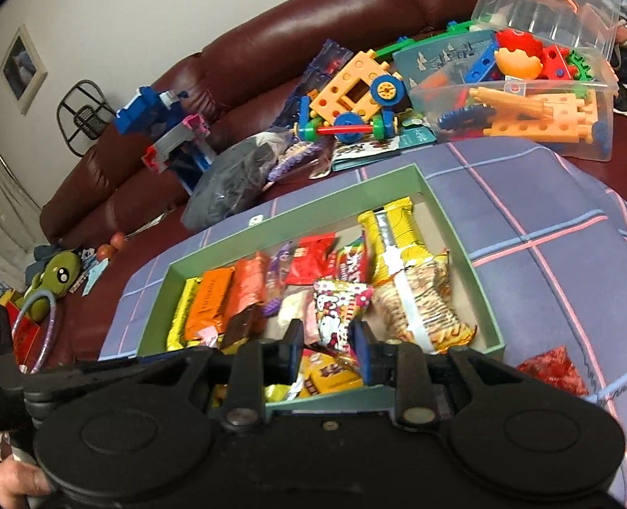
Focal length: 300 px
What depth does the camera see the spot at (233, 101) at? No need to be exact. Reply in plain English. In camera coordinates, the spot at (233, 101) has a depth of 898 mm.
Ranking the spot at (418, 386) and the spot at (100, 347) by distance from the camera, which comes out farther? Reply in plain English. Depth comparison of the spot at (418, 386) and the spot at (100, 347): the farther is the spot at (100, 347).
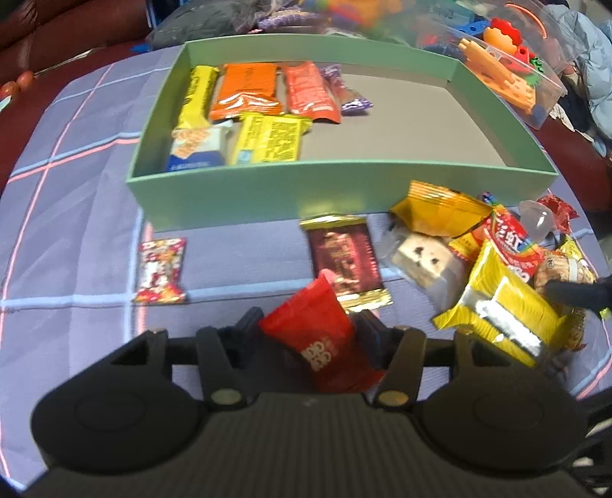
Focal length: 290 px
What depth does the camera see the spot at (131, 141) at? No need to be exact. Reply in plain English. In camera coordinates, the spot at (131, 141) has a depth of 236 mm.
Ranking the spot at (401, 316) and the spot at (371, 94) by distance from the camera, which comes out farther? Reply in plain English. Depth comparison of the spot at (401, 316) and the spot at (371, 94): the farther is the spot at (371, 94).
